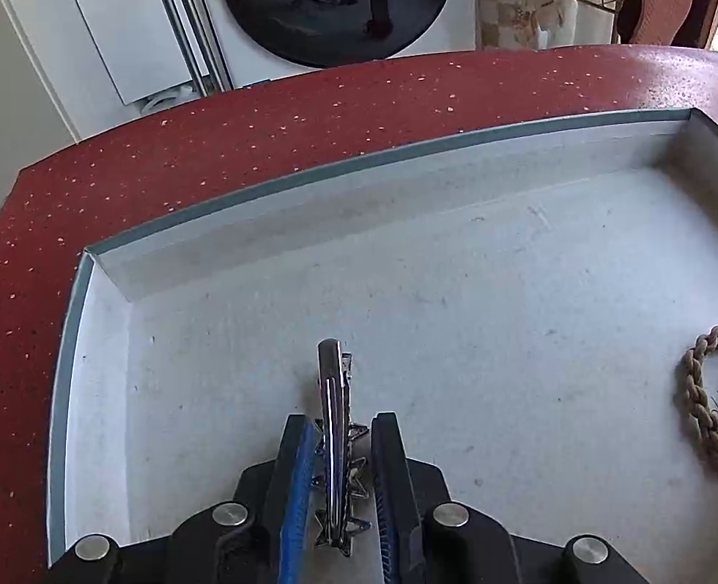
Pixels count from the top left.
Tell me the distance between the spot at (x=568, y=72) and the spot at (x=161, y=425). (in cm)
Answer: ~31.1 centimetres
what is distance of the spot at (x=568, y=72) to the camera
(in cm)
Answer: The spot at (x=568, y=72) sits about 25.9 centimetres away.
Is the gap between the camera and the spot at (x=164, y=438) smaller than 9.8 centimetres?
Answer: no
